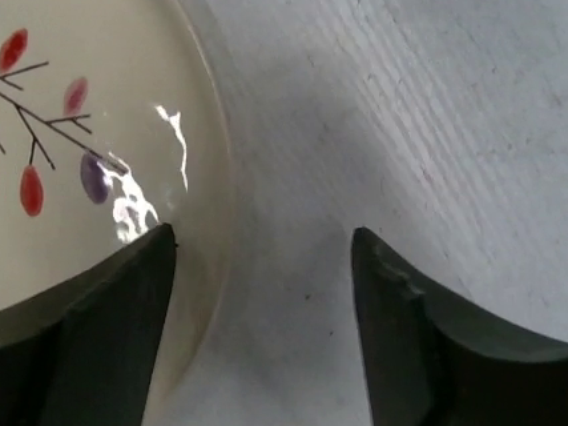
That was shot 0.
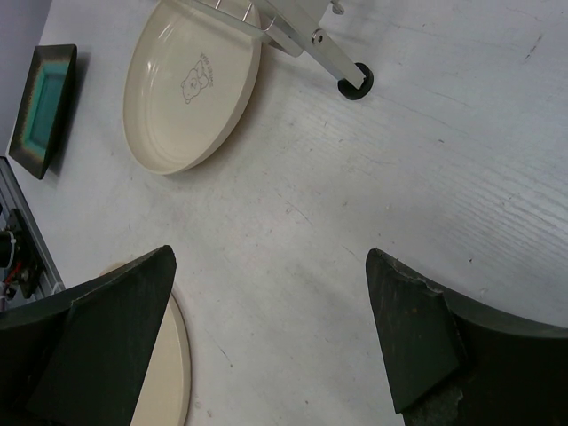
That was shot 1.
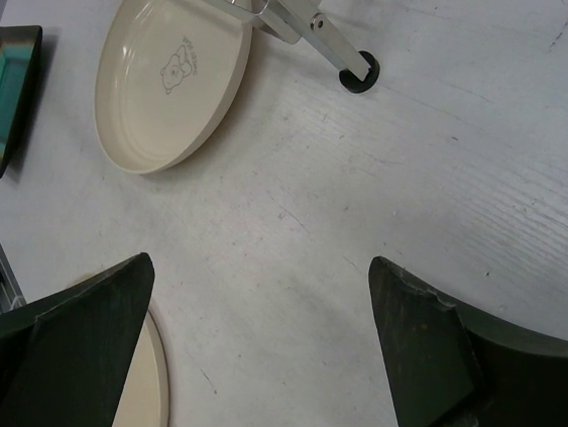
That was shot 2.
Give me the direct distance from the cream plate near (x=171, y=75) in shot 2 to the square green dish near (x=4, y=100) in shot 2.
16.1 inches.
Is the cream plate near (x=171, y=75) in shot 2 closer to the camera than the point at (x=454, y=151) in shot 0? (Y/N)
N.
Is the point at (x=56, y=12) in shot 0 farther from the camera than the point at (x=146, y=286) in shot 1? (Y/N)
Y.
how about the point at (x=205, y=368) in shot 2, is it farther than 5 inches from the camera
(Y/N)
Y.
